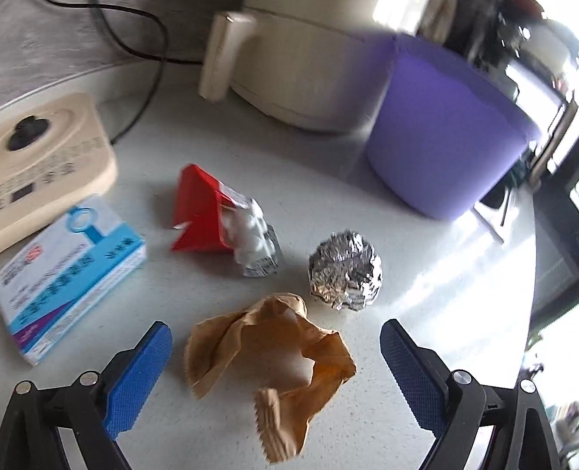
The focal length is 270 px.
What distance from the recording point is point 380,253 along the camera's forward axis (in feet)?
0.716

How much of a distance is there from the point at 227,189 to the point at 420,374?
16.3cm

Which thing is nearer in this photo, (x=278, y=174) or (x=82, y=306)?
(x=82, y=306)

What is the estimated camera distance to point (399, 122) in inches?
9.20

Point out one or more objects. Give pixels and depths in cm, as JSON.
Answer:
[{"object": "crumpled brown paper", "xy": [324, 381], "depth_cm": 11.1}]

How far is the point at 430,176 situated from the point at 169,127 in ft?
0.908

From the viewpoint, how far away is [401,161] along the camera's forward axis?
0.249 metres

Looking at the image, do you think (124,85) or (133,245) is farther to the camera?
(124,85)

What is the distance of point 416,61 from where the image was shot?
18.0cm

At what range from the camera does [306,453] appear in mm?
109

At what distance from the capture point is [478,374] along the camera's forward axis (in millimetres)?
166

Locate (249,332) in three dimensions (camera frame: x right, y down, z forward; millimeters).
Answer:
(-23, 57, 147)

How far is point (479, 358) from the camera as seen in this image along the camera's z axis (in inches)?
6.91

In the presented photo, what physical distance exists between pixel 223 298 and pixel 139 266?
0.059m

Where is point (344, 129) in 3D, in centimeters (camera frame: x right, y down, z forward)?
(7.2, -13.7, 32.4)

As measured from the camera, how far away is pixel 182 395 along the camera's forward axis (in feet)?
0.373

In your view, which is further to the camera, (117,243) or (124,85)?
(124,85)

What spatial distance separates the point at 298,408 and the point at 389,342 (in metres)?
0.048
